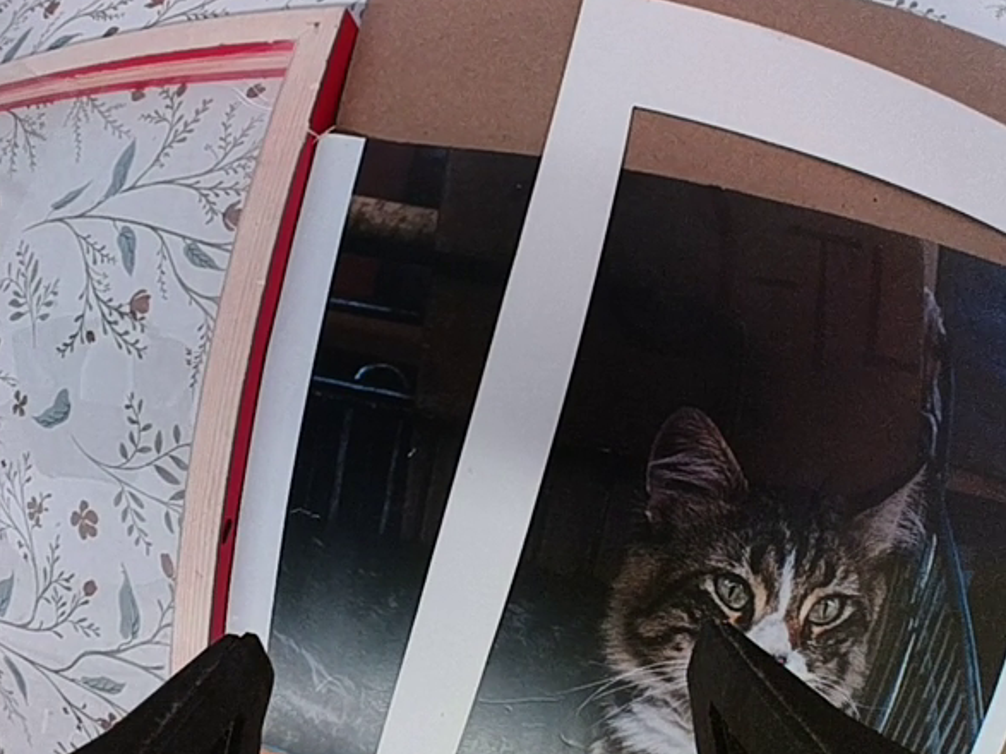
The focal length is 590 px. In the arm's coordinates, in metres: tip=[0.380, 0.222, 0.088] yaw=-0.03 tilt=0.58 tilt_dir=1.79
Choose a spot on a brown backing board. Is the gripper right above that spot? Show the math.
Brown backing board: at (467, 38)
Going straight down, the gripper lands at: (515, 574)
Offset right in the image ≈ -0.010 m
Offset up in the image ≈ 0.181 m
Image right, in the arm's axes = (cos(yaw), sin(yaw)) = (cos(-0.03), sin(-0.03)) = (1.000, -0.030)
Image up, in the arm's axes = (-sin(yaw), cos(yaw)) = (0.030, 1.000)
Move = offset right × image right + offset up × image up = -0.010 × (1.000, -0.030) + 0.181 × (0.030, 1.000) = (-0.005, 0.181) m
New position = tip + move = (0.380, 0.222) + (-0.005, 0.181) = (0.375, 0.403) m
Length of the move = √((-0.005)² + 0.181²) = 0.181 m
Lined up (within 0.02 m)? 0.181 ≥ 0.02, so no
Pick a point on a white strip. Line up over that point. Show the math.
White strip: at (290, 353)
Going straight down, the gripper lands at: (515, 574)
Offset right in the image ≈ -0.071 m
Offset up in the image ≈ 0.069 m
Image right, in the arm's axes = (cos(yaw), sin(yaw)) = (cos(-0.03), sin(-0.03)) = (1.000, -0.030)
Image up, in the arm's axes = (-sin(yaw), cos(yaw)) = (0.030, 1.000)
Move = offset right × image right + offset up × image up = -0.071 × (1.000, -0.030) + 0.069 × (0.030, 1.000) = (-0.069, 0.071) m
New position = tip + move = (0.380, 0.222) + (-0.069, 0.071) = (0.311, 0.293) m
Length of the move = √((-0.069)² + 0.071²) = 0.099 m
Lined up to begin with (within 0.02 m)? 0.099 ≥ 0.02, so no
